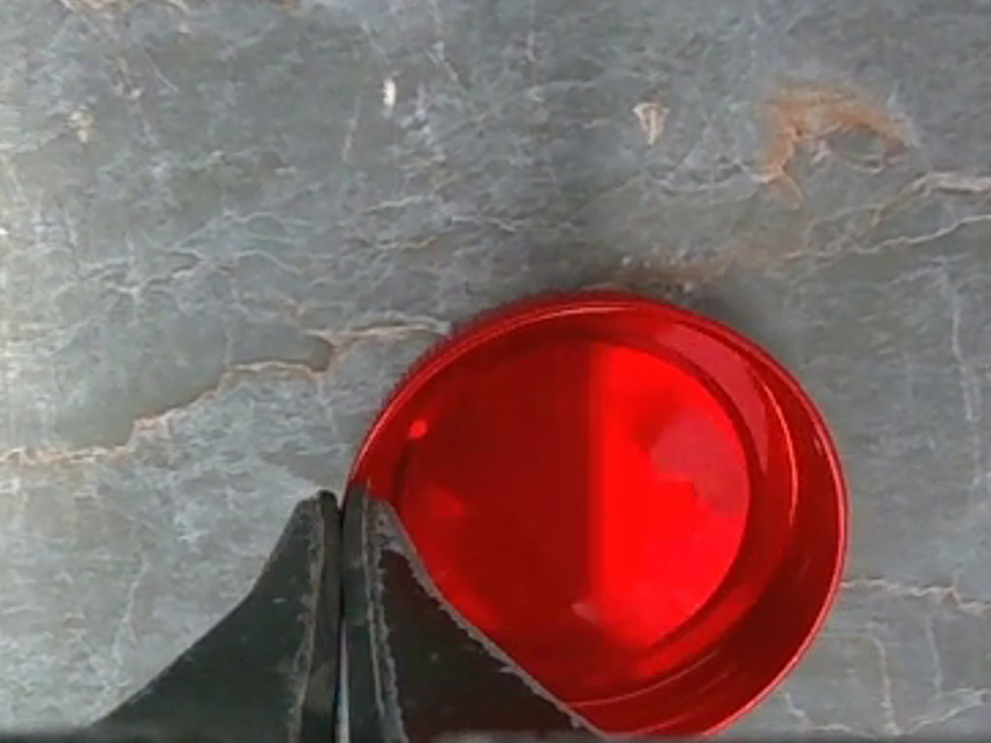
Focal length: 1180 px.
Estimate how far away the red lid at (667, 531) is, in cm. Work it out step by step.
Actual span ≈ 6.3 cm
Opposite edges: (453, 341), (801, 650)
Apparent span = √((801 − 453)² + (650 − 341)²) = 465 px
Depth = focal length × actual span / apparent span = 1180 × 6.3 / 465 = 16.0 cm
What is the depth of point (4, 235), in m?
0.16
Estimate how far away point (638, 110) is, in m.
0.15
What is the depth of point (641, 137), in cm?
14.9
